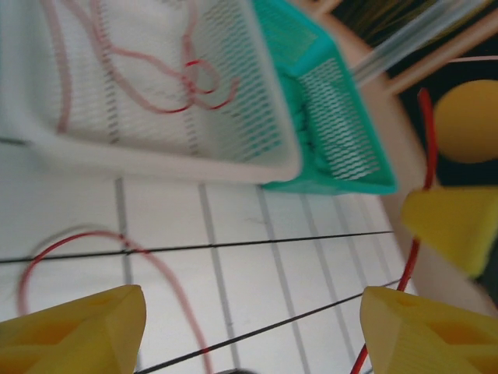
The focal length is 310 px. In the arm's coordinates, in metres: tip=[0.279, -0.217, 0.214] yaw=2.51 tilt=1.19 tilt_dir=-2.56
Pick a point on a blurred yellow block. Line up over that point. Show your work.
Blurred yellow block: at (455, 226)
Where the gripper would land: (63, 352)
Offset right in the picture ~ 0.061 m
Offset up in the picture ~ 0.028 m
Picture right, in the arm's axes = (cos(yaw), sin(yaw)) = (cos(2.51), sin(2.51)) = (-0.807, 0.590)
Picture up, in the arm's axes = (-sin(yaw), cos(yaw)) = (-0.590, -0.807)
Move = offset right * picture right + offset up * picture up = 0.061 * (-0.807, 0.590) + 0.028 * (-0.590, -0.807) = (-0.066, 0.013) m
Goal = tip + move = (0.279, -0.217) + (-0.066, 0.013) = (0.213, -0.204) m
Distance to move = sqrt((-0.066)**2 + 0.013**2) = 0.067 m
Lined up before moving (within 0.02 m)? 0.067 >= 0.02, so no
